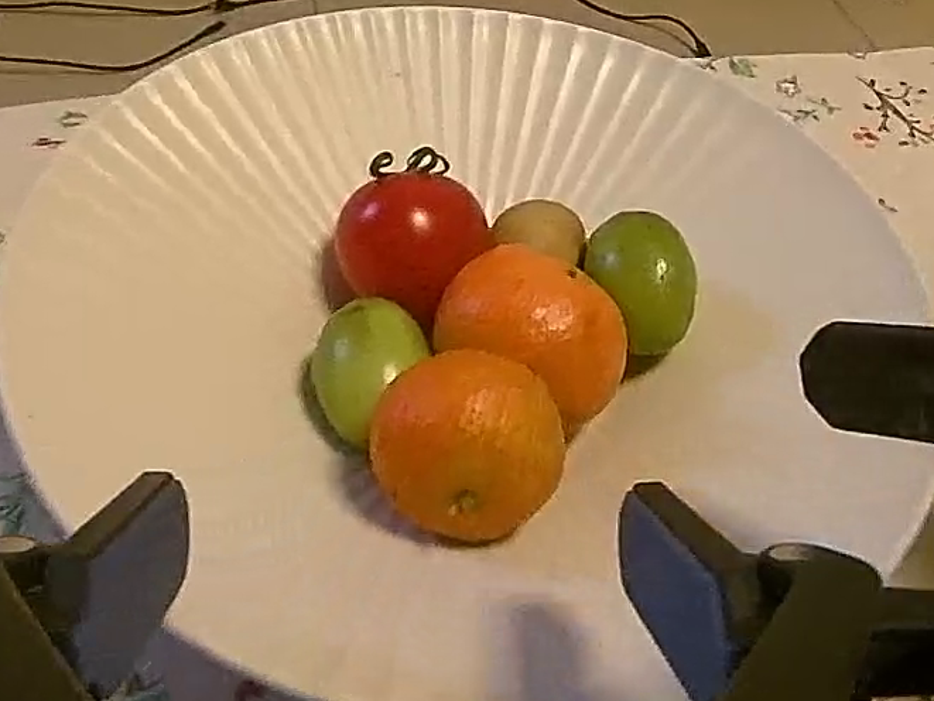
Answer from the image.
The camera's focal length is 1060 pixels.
> Would tapping the green tomato near 635,256 from the right move it closer to the middle of the image?
Yes
> Which side should I shove the white plate near 164,256 from, left or right, so it slides out of the frame across the more distant side edge?
Left
> A tool is carried from the green tomato near 635,256 straight over to the small orange near 471,441. Does it head right or left in the picture?
Left
